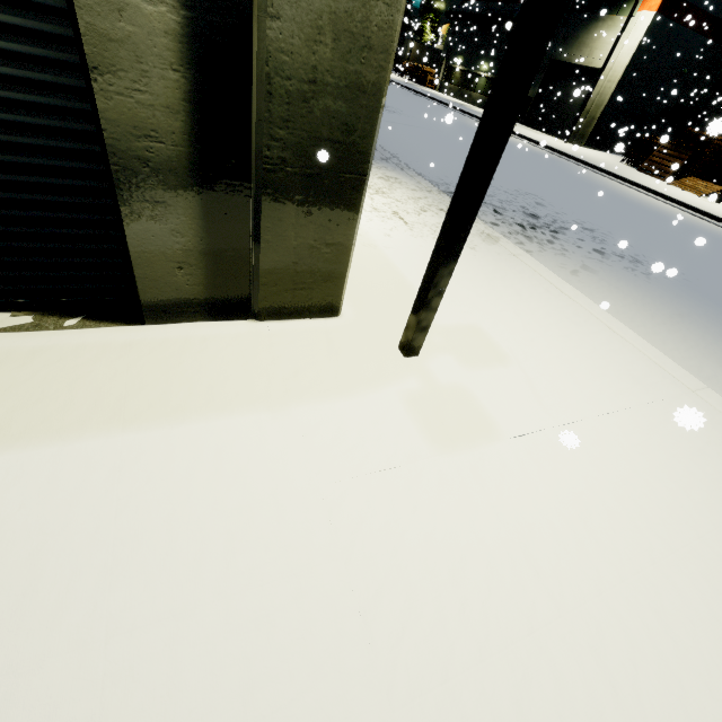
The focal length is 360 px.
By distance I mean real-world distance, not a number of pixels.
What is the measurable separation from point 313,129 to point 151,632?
3.36m

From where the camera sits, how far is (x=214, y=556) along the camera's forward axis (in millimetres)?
2125

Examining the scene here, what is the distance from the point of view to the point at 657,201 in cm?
1716

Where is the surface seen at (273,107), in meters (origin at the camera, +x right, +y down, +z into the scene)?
(-0.63, -1.82, 2.59)

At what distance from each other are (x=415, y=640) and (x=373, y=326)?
2.94 meters

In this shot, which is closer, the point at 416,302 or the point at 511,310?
the point at 416,302

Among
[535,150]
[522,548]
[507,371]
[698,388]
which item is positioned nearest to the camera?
[522,548]

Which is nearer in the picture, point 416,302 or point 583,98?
point 416,302

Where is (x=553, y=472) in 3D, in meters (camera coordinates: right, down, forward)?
(1.67, 0.97, 3.14)

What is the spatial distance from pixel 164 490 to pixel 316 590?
1155 mm

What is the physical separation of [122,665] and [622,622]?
290 centimetres

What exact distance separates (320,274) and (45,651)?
3.19 m

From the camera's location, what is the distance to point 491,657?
2045 mm

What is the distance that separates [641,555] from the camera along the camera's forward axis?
272 centimetres

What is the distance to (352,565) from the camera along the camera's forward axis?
224cm

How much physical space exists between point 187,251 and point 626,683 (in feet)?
14.4

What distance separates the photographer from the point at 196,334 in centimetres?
347

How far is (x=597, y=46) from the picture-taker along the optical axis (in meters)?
25.5

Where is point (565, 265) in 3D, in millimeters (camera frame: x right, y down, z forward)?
(4489, -2090, 7914)

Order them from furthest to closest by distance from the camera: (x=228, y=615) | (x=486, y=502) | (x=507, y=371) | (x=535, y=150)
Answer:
(x=535, y=150), (x=507, y=371), (x=486, y=502), (x=228, y=615)

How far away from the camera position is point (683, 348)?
6.11 metres

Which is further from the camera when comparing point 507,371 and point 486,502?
point 507,371

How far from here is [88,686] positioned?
1.64m
